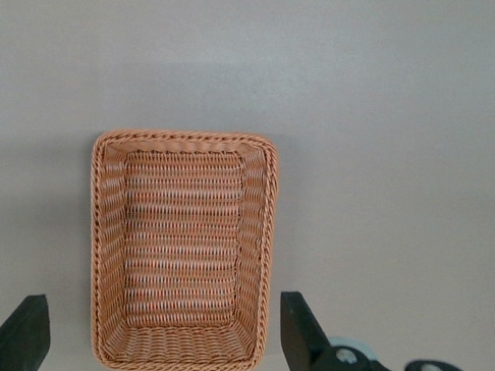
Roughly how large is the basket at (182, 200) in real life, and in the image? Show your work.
Real size ~ 32.7 cm
Edges: (181, 370), (185, 131)
Size in the image = sqrt((185 - 181)**2 + (370 - 131)**2) = 239 px
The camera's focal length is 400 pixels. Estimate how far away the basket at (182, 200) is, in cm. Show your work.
Distance from the camera = focal length * real size / size in the image = 400 * 32.7 / 239 = 54.7 cm
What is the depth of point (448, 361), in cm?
61.6
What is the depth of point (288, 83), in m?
0.56
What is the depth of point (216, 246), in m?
0.59
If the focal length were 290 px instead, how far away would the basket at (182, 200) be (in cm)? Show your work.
Distance from the camera = focal length * real size / size in the image = 290 * 32.7 / 239 = 39.7 cm
